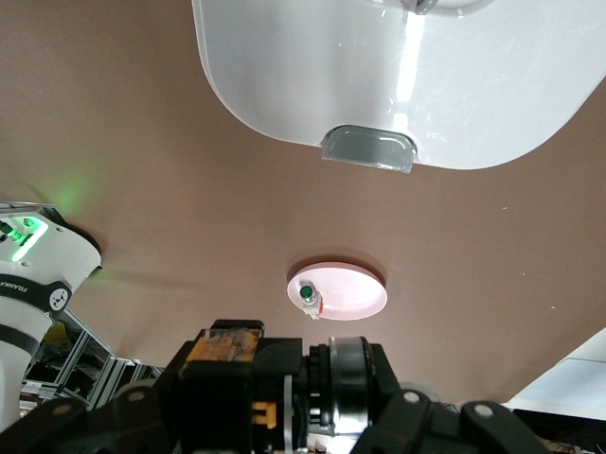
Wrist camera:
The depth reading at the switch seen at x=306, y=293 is 0.69 meters.
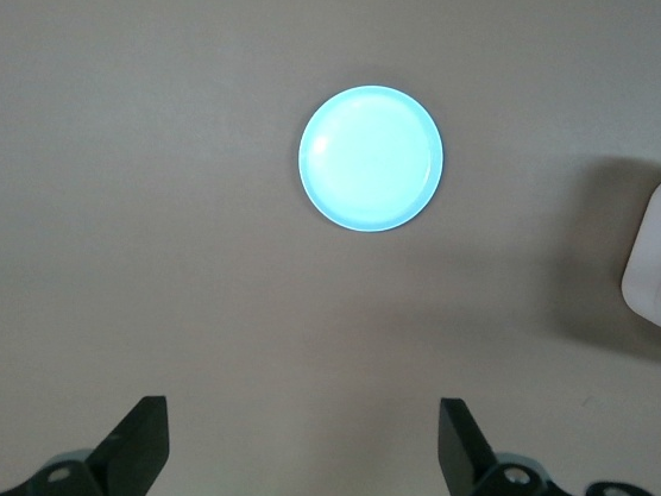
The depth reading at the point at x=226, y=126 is 0.61 meters.
